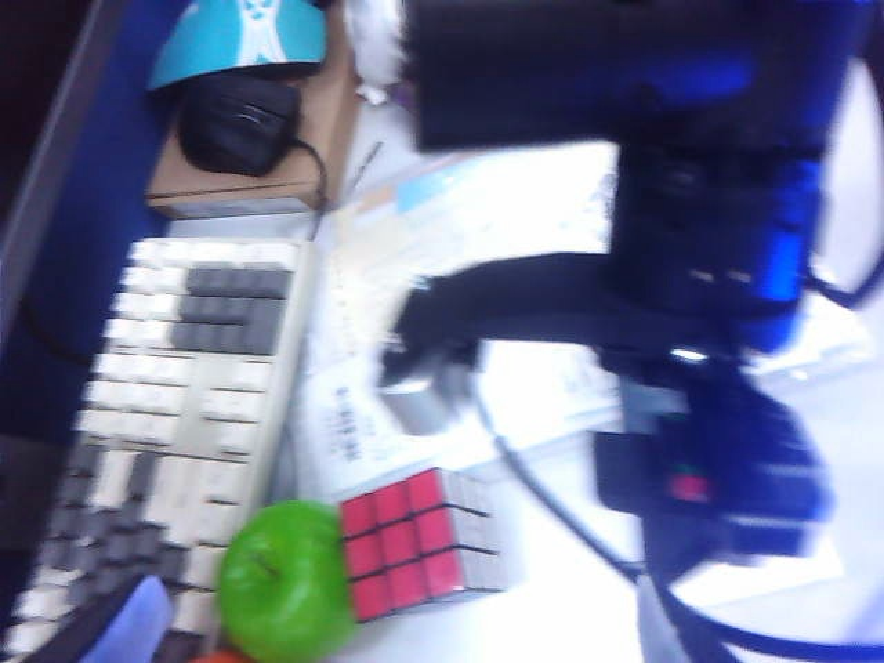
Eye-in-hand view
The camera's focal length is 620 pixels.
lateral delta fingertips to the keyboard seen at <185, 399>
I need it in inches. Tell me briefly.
Close to 6.5 inches to the left.
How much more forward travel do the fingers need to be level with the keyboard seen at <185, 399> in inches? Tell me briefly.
That'd be 10.4 inches.
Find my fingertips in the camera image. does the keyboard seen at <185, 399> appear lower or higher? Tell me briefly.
The keyboard seen at <185, 399> is higher in the camera image.
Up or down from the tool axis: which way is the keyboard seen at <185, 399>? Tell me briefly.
Go down.
